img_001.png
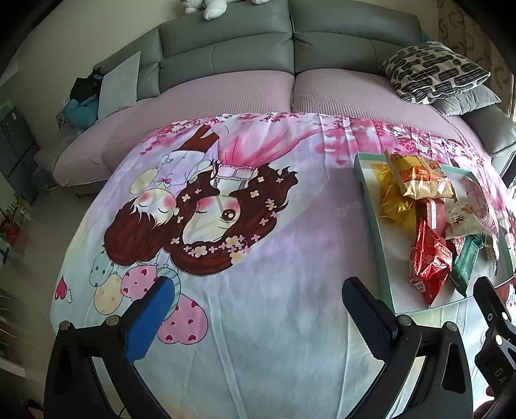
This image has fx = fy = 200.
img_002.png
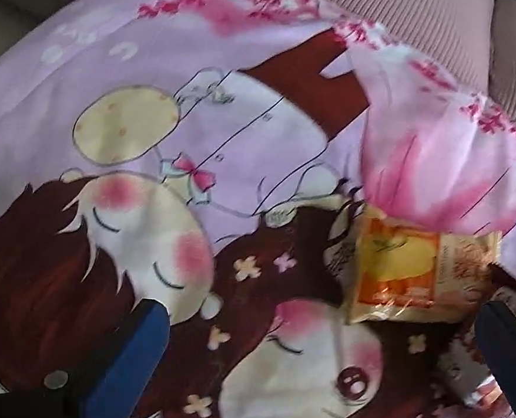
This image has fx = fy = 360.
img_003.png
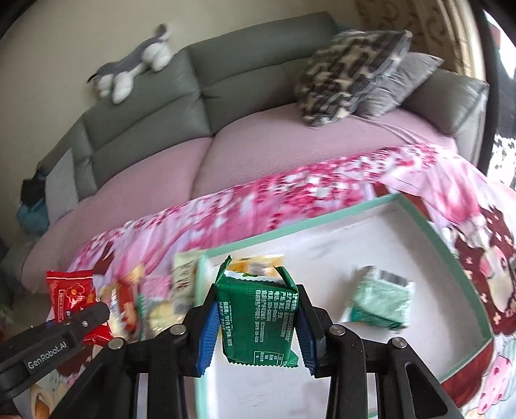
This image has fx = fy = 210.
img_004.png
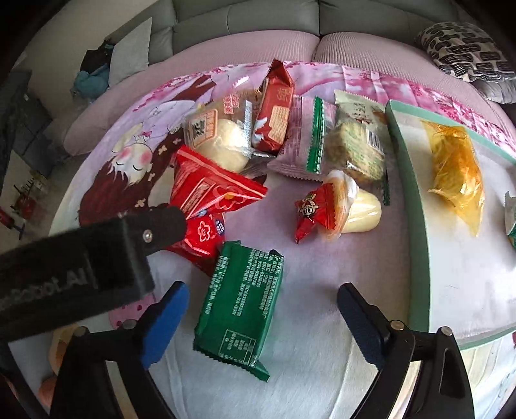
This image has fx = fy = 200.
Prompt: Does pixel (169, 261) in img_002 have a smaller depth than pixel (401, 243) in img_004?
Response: No.

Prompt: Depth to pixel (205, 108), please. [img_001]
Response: 50.8 cm.

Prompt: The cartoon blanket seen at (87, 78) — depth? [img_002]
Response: 21.6 cm.

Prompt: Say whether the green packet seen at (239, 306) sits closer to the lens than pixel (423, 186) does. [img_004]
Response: Yes.

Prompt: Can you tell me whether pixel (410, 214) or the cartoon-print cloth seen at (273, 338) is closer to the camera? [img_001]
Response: The cartoon-print cloth seen at (273, 338).

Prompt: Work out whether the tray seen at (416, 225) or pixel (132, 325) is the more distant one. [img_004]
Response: The tray seen at (416, 225).

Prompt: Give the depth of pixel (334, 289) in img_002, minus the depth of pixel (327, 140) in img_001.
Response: -13.0 cm.

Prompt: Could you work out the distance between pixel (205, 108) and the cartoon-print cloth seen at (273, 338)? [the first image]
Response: 59.0 cm.

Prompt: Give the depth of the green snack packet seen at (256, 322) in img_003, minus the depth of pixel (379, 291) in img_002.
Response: -7.8 cm.

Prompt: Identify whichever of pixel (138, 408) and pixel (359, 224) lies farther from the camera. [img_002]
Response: Pixel (359, 224).

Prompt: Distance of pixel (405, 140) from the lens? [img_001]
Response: 29.8 cm.

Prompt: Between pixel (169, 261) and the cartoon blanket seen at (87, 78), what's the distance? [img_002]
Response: 13.9 cm.

